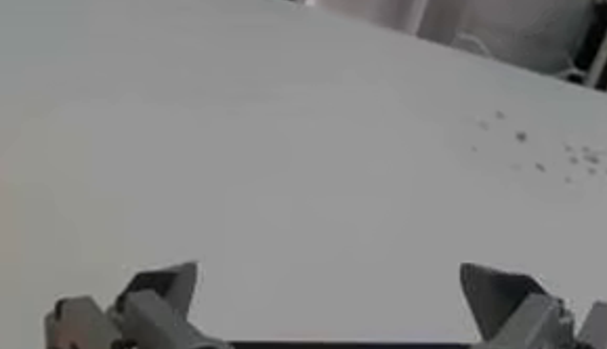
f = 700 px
Looking through the camera, the spot at (179, 118) is about 45 centimeters away.
Looking through the camera, the spot at (143, 175) is about 39 centimeters away.
Looking through the camera, the spot at (280, 236) is about 38 centimeters away.
Looking through the camera, the spot at (1, 276) is about 31 centimeters away.
Looking through the camera, the spot at (591, 99) is about 64 centimeters away.
Looking through the camera, the spot at (414, 286) is about 37 centimeters away.
